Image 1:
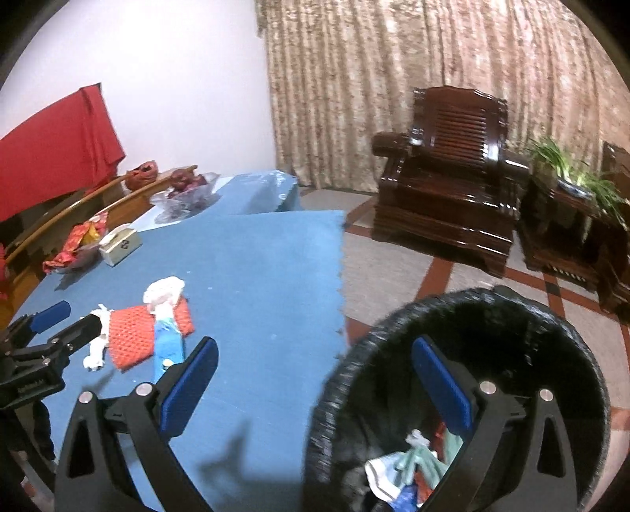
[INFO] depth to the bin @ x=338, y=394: 0.179 meters.
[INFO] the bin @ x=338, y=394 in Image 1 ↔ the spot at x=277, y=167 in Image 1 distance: 2.739 meters.
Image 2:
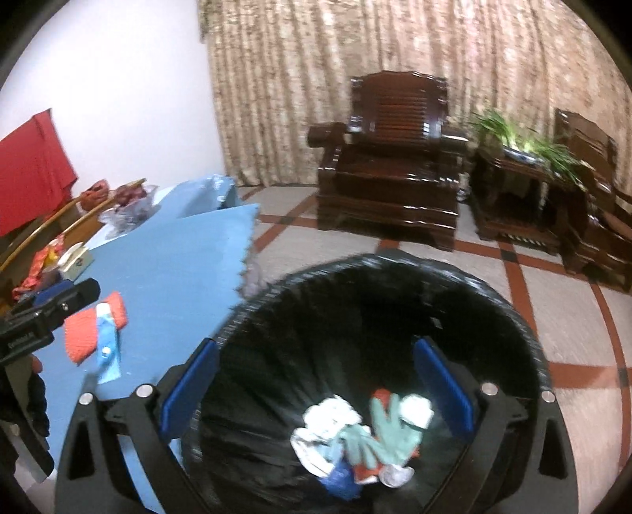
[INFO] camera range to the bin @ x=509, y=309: 0.195 meters.
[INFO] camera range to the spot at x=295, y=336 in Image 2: 0.288 meters.
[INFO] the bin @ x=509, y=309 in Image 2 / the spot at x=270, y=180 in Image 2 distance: 2.470 meters.
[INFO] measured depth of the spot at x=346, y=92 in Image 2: 1.547 meters.
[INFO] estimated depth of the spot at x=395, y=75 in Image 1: 1.390 meters.
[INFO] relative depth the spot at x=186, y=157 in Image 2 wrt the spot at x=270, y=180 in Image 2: -0.424 meters.
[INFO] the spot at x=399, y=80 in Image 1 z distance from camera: 1.388 meters.
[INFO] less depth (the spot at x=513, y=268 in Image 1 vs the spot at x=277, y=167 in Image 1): The spot at x=513, y=268 in Image 1.
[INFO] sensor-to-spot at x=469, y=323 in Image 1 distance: 0.243 meters.
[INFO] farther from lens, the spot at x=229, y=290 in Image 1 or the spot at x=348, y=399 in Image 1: The spot at x=229, y=290 in Image 1.
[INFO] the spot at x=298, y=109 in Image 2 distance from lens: 1.824 meters.
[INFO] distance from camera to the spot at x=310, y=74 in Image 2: 1.577 meters.
